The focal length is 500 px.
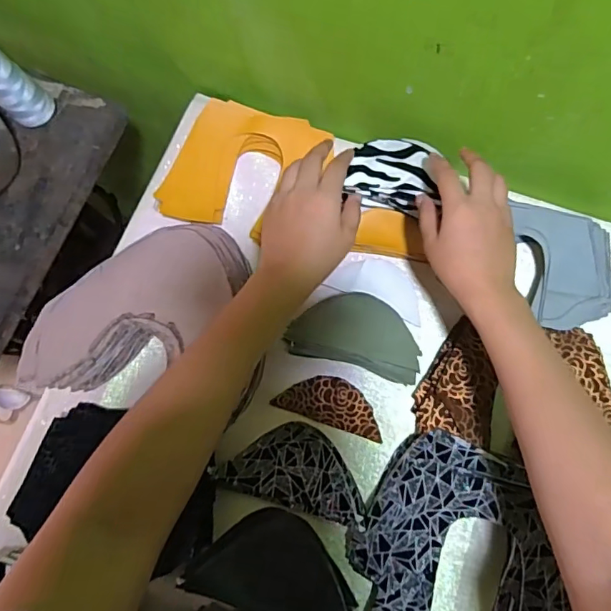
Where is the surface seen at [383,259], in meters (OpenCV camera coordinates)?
(0.083, -0.048, 0.517)

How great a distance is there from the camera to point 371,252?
515 mm

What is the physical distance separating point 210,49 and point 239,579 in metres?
0.506

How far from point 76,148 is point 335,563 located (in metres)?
0.516

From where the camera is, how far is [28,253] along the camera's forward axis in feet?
1.908

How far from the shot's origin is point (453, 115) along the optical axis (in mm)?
438

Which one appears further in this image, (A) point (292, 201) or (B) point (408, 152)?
(B) point (408, 152)

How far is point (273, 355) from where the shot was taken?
1.672 ft

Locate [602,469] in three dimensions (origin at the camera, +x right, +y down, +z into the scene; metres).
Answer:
(0.182, 0.100, 0.290)

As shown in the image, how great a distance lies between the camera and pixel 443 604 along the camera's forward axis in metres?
0.443

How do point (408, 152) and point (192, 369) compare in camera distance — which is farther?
point (408, 152)

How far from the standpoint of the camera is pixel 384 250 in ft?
1.686

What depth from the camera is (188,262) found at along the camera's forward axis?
487 millimetres

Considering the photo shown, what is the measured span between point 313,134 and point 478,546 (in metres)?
0.431

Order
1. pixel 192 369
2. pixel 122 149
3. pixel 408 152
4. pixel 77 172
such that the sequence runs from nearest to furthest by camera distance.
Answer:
pixel 192 369 → pixel 408 152 → pixel 77 172 → pixel 122 149

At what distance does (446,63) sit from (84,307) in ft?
1.214

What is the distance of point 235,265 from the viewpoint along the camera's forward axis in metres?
0.495

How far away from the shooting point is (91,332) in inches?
18.52

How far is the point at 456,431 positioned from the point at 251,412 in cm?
19.6

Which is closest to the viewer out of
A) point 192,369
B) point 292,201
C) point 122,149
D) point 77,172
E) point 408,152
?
point 192,369

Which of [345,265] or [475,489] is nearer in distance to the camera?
[475,489]

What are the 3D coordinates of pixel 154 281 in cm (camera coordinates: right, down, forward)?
(-13.4, -2.2, 48.1)

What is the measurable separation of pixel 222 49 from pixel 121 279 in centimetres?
24.5
